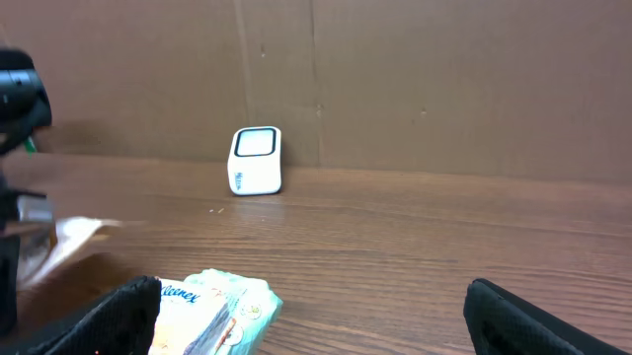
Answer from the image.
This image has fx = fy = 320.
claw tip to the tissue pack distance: 3.8 in
